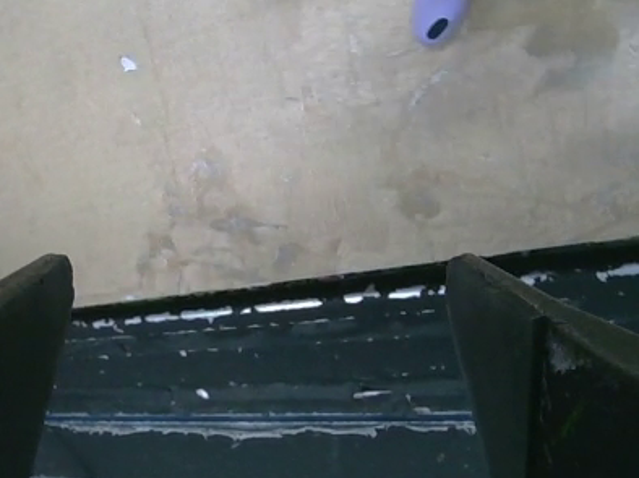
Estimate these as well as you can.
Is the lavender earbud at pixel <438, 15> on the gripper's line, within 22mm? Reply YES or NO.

NO.

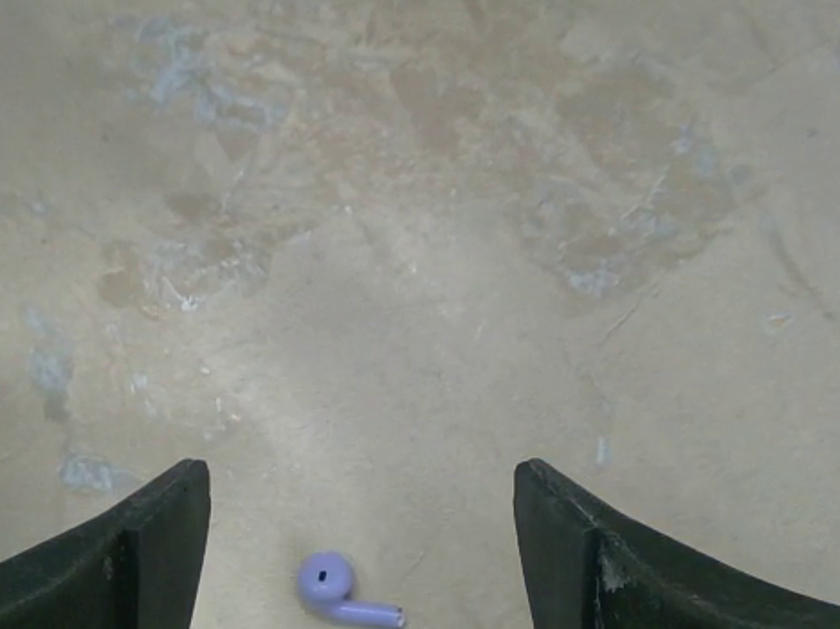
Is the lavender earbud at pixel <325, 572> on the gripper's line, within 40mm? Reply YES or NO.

NO.

